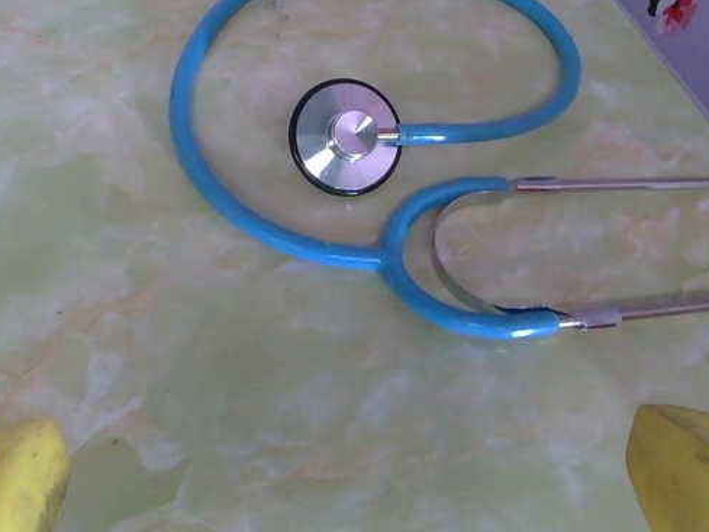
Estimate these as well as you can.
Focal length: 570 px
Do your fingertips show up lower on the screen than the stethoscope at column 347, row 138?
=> yes
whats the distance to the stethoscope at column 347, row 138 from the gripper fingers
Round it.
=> 14cm
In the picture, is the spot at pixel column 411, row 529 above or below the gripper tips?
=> below
